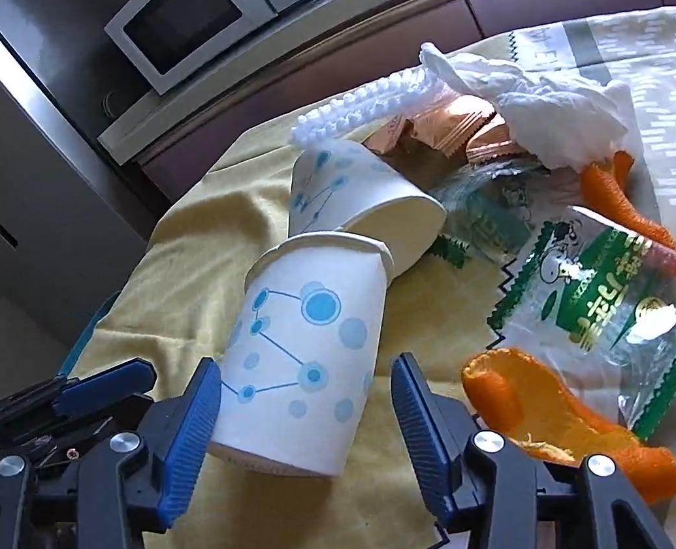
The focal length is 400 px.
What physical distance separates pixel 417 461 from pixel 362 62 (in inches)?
23.82

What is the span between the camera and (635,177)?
0.150 m

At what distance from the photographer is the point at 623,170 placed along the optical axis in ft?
0.468

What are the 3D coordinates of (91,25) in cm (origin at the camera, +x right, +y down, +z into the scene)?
(-62.5, -65.1, 74.3)

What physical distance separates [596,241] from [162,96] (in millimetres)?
1023

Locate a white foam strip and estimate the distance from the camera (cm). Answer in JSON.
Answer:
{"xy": [354, 109], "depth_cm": 18.7}

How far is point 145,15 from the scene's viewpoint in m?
0.694

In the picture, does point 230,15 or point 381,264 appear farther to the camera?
point 230,15

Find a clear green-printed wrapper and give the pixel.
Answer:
[614,306]

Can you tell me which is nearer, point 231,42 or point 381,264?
point 381,264

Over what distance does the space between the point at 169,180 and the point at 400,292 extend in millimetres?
753

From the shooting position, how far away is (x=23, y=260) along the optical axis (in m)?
0.955

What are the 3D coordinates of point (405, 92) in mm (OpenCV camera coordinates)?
(32, -82, 167)

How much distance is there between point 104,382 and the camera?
17.6cm

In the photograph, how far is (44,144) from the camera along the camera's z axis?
0.636 metres

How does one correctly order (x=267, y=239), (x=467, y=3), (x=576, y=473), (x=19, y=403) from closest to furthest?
(x=576, y=473), (x=19, y=403), (x=267, y=239), (x=467, y=3)

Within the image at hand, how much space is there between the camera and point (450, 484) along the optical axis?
0.072 metres

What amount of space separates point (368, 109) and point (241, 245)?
0.157m

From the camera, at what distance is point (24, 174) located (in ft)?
2.290
